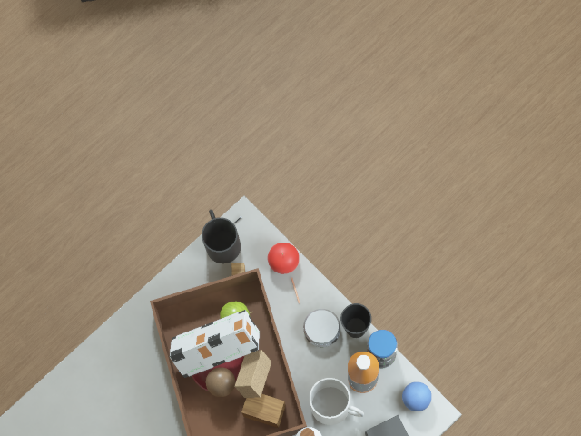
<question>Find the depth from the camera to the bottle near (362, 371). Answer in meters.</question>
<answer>Approx. 2.97 m</answer>
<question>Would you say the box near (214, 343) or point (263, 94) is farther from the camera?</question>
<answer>Point (263, 94)</answer>
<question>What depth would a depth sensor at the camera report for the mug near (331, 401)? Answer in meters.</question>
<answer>Approx. 3.12 m</answer>
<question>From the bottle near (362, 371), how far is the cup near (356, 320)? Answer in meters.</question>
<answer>Approx. 0.23 m</answer>
